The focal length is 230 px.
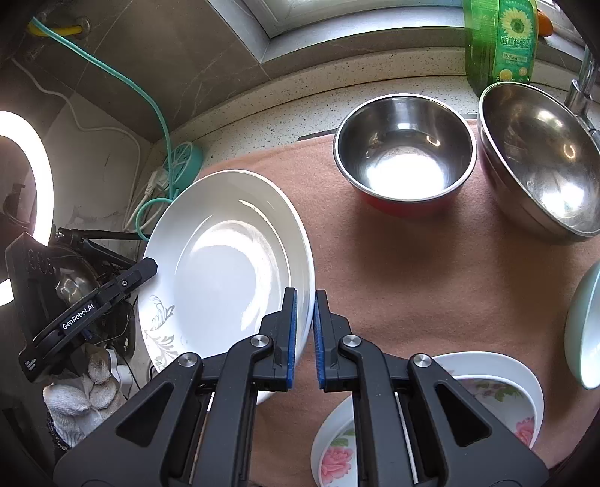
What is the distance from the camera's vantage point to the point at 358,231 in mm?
196

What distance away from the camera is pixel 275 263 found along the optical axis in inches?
6.03

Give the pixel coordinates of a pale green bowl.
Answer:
[585, 330]

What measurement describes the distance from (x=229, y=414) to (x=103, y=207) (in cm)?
50.9

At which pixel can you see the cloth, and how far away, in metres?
(413, 270), 0.166 metres

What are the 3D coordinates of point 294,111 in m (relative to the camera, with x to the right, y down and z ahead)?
(-0.011, -0.200, 0.332)

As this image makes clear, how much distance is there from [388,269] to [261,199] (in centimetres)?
11.1

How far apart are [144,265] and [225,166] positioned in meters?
0.18

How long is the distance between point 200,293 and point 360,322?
0.440 feet

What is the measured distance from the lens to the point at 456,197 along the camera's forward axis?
0.17m

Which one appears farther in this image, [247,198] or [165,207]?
[165,207]

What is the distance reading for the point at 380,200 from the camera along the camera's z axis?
0.14m

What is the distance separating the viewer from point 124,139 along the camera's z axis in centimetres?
38.2

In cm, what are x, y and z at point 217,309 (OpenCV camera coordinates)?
(-6.6, 5.7, 16.7)

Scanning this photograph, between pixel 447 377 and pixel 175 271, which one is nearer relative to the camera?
pixel 447 377

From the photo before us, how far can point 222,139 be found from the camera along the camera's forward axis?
39.2 centimetres

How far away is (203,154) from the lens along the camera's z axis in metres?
0.40

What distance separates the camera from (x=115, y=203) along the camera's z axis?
0.38m

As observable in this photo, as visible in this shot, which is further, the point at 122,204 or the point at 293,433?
the point at 122,204
